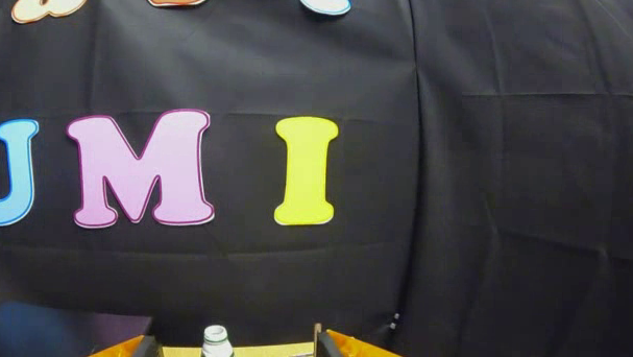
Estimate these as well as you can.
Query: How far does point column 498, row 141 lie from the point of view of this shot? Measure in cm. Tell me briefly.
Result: Depth: 92.1 centimeters.
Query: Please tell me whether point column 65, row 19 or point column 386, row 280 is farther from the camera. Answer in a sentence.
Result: That would be point column 386, row 280.
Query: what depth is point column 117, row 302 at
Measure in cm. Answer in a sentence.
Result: It's roughly 75.7 centimeters from the lens.
